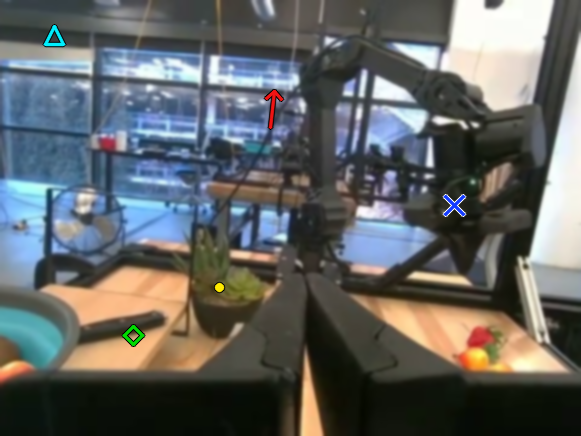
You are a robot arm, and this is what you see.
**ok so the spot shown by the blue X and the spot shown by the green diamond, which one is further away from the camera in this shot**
the spot shown by the blue X

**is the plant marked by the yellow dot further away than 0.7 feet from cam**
yes

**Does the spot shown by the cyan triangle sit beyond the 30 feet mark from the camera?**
no

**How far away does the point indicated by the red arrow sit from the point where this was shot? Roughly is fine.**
around 14 feet

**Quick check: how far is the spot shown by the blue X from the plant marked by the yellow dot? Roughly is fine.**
around 1 foot

